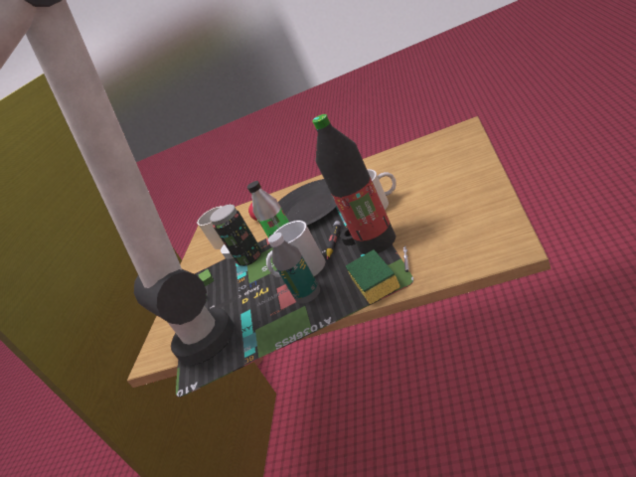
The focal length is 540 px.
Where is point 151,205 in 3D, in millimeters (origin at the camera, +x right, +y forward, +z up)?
(-313, 1012, 63)

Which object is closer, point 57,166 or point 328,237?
point 328,237

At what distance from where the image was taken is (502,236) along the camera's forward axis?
3.377 ft

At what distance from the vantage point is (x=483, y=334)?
77.99 inches

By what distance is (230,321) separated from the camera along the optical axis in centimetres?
114.6

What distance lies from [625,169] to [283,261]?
1981 mm

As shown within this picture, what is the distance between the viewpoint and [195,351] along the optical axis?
1090 mm

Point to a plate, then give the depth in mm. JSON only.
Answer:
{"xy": [308, 202], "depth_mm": 1483}

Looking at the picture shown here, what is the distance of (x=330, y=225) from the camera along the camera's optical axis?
133.9 centimetres

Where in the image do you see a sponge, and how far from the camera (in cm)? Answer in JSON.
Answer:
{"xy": [373, 276], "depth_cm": 102.9}

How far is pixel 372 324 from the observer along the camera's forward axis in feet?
7.48

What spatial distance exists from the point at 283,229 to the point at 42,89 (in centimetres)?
80.3

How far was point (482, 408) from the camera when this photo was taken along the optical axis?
1736 millimetres

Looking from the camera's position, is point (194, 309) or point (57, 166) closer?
point (194, 309)

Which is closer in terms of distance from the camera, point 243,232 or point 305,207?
point 243,232

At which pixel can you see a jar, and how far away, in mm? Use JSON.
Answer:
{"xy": [236, 235], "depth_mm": 1300}

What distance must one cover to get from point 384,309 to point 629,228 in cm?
154.1

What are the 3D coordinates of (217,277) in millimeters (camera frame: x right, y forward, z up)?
(-256, 1369, -100)

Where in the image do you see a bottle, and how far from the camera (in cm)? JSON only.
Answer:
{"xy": [293, 269], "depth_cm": 107.7}

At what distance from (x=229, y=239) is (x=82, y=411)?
0.51 metres

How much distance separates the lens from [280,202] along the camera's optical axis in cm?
152.2
